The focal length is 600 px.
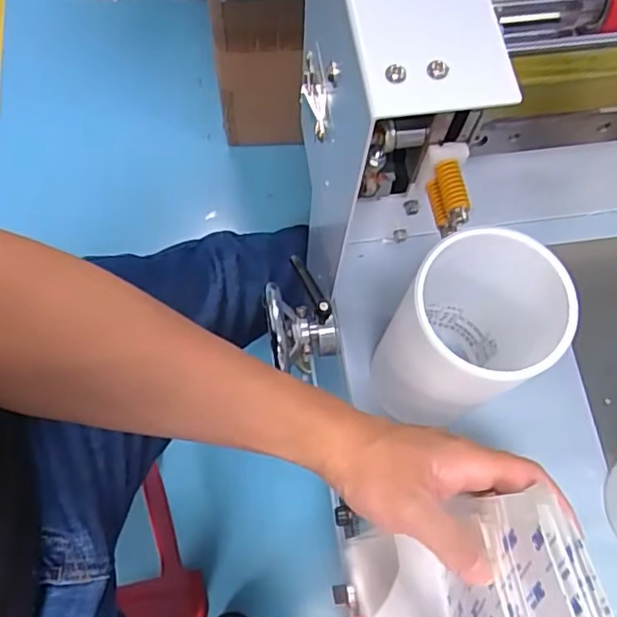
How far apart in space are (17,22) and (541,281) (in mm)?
1422

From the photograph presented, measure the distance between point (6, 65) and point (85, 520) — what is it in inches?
51.92

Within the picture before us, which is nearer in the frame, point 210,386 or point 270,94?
point 210,386

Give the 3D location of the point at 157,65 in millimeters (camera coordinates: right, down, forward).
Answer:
(-325, -523, 1303)

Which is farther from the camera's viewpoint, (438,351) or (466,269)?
(466,269)

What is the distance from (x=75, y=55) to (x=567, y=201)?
122.7cm

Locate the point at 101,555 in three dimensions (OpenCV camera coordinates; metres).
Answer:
(-0.141, 0.168, 0.412)

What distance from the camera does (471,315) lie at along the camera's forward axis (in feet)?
1.455

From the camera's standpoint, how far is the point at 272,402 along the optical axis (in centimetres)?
33.6

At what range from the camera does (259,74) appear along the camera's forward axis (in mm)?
1003

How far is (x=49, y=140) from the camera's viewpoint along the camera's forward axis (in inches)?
57.08

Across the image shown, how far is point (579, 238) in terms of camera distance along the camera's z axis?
0.545 m

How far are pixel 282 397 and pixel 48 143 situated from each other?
4.423 ft

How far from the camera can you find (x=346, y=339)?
50.6cm

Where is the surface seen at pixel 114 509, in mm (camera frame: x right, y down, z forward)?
(-155, 161, 482)

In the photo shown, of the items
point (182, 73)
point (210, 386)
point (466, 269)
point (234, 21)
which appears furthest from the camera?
point (182, 73)

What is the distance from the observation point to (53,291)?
11.85 inches

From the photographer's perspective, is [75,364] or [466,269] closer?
[75,364]

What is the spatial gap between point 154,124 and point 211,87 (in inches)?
8.53

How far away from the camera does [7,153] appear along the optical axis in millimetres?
1455

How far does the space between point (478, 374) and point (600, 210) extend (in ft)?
1.023

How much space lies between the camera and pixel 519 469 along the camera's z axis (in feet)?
1.094

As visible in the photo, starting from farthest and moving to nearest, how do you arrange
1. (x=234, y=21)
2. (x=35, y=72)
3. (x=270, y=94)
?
1. (x=35, y=72)
2. (x=270, y=94)
3. (x=234, y=21)
